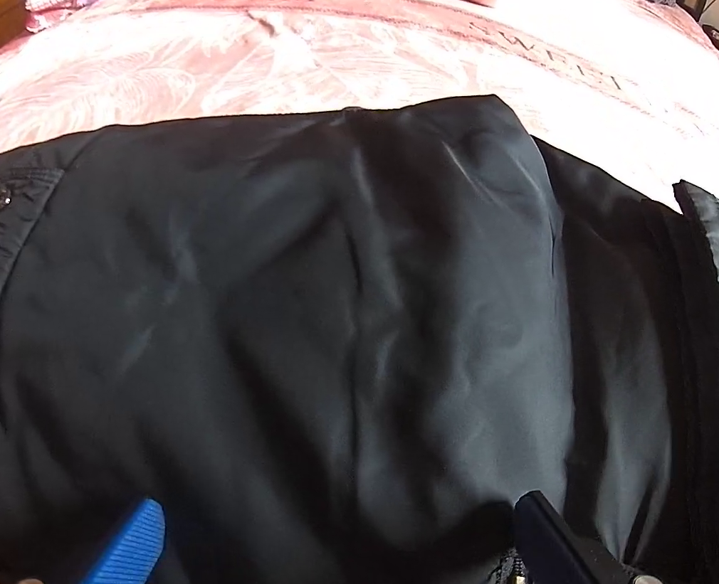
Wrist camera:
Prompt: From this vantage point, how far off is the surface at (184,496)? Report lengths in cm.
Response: 10.1 cm.

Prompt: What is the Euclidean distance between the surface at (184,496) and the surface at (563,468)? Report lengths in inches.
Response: 4.5 in.

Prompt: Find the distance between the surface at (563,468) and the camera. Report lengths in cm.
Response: 11.9 cm.

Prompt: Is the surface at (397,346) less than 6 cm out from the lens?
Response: No.

